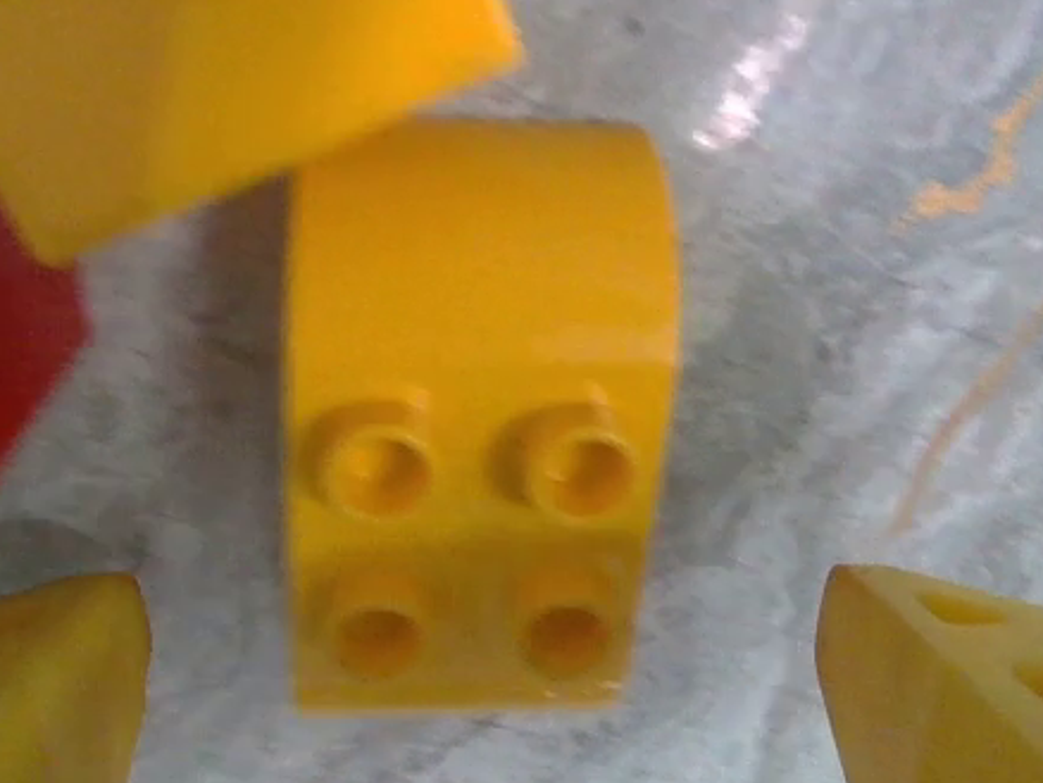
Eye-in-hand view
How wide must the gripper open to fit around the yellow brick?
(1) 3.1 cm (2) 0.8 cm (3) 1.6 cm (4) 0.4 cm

1

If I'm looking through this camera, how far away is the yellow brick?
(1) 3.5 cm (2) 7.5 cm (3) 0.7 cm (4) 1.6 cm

2

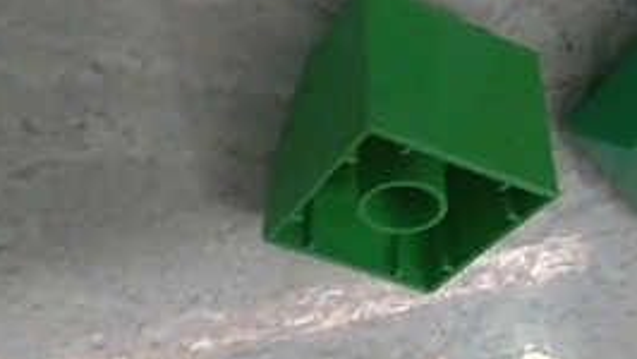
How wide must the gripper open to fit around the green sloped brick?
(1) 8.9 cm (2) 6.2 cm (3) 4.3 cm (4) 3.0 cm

3

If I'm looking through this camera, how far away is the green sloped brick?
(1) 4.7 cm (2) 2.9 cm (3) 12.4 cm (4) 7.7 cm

3

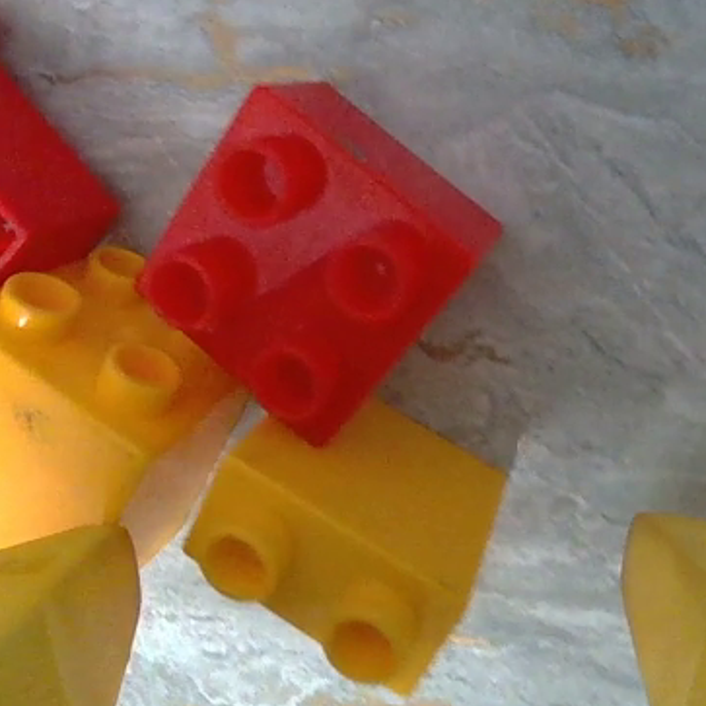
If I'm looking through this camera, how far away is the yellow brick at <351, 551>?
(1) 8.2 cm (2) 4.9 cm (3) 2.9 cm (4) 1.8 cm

1

